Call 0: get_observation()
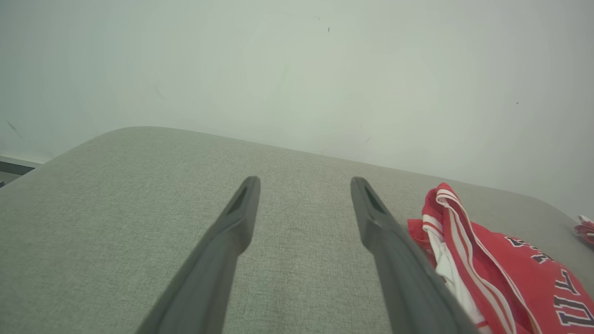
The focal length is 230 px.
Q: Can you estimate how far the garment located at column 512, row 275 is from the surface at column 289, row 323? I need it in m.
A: 0.223 m
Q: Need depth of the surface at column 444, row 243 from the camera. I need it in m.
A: 0.227 m
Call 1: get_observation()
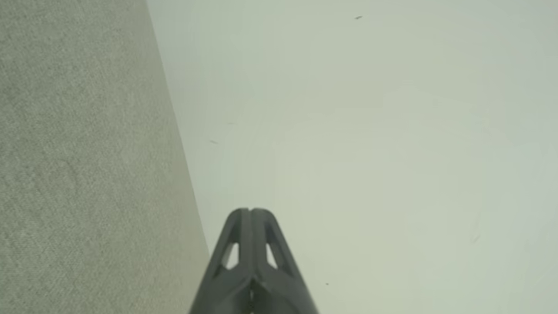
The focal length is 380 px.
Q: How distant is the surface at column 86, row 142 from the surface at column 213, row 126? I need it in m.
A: 0.341 m
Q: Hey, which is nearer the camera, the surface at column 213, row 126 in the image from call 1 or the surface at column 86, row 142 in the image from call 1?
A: the surface at column 86, row 142 in the image from call 1
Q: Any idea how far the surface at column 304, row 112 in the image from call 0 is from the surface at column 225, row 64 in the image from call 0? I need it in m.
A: 0.232 m
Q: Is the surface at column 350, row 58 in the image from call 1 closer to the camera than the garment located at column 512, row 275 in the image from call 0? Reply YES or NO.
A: NO
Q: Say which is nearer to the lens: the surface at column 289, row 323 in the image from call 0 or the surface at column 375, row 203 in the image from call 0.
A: the surface at column 375, row 203 in the image from call 0
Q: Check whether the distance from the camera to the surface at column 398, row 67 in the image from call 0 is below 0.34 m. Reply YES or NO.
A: NO
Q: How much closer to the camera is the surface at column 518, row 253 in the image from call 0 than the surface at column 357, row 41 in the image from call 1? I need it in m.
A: 0.287 m
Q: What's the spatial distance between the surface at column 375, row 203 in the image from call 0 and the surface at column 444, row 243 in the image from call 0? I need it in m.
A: 0.195 m
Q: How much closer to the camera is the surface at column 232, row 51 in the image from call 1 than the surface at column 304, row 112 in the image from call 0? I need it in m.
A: 0.095 m
